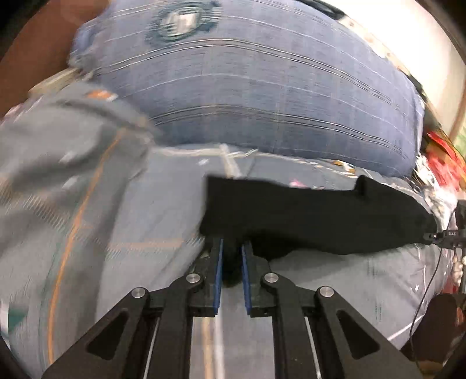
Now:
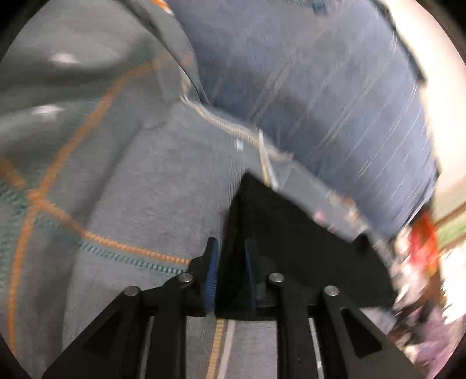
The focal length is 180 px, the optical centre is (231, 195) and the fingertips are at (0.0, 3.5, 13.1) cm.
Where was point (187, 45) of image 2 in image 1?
[137, 112]
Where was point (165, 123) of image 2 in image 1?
[144, 169]
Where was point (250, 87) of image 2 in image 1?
[196, 116]
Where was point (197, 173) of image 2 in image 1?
[177, 190]
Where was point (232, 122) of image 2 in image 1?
[196, 148]
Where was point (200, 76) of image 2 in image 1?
[159, 127]
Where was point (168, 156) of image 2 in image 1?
[151, 187]
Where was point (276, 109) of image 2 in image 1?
[223, 120]
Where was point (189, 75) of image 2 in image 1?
[150, 130]
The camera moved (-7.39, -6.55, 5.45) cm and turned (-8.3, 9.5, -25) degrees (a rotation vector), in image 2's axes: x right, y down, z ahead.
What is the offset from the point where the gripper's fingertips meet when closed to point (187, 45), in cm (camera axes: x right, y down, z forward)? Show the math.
In image 1: (137, 112)
Lens distortion: too large to triangulate
Depth ≈ 17.2 cm
Right of the camera ≈ -6.0 cm
Down from the camera ≈ -20.2 cm
From the fingertips = (right, down, depth) - fingertips = (-6.0, -20.2, 17.2) - (0.0, 3.5, 13.1) = (-6.0, -23.7, 4.1) cm
If I closed now, would that point be between the fingertips? no
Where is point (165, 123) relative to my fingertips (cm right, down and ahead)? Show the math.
In image 1: (144, 169)
Lens distortion: too large to triangulate
Depth ≈ 17.8 cm
Right of the camera ≈ -7.4 cm
Down from the camera ≈ -8.1 cm
From the fingertips = (right, down, depth) - fingertips = (-7.4, -8.1, 17.8) - (0.0, 3.5, 13.1) = (-7.4, -11.6, 4.7) cm
If I closed now, would that point be between the fingertips? no
